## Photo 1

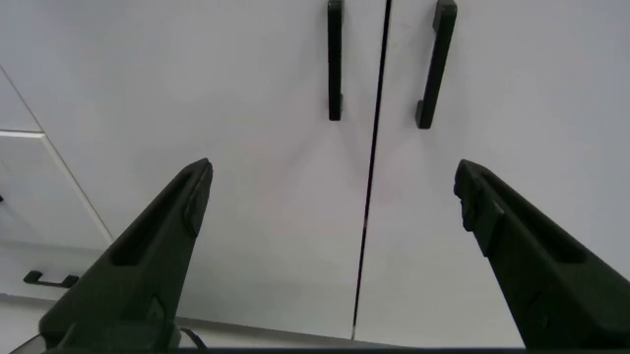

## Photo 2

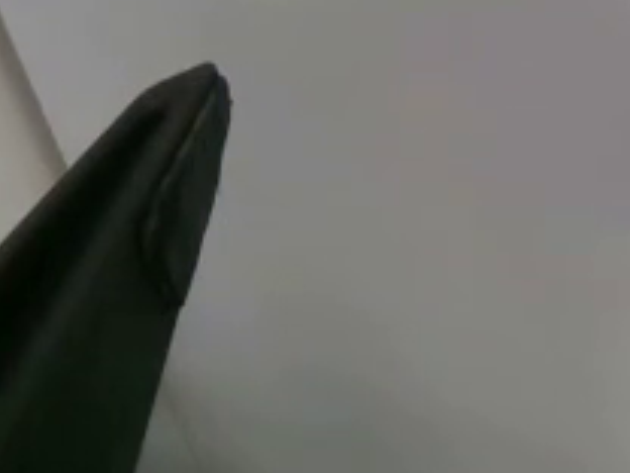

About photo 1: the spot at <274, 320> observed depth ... 60.7 cm
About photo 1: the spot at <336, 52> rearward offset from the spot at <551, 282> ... 18.8 cm
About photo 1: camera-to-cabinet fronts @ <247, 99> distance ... 31.8 cm
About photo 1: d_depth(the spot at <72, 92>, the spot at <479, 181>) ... 23.6 cm
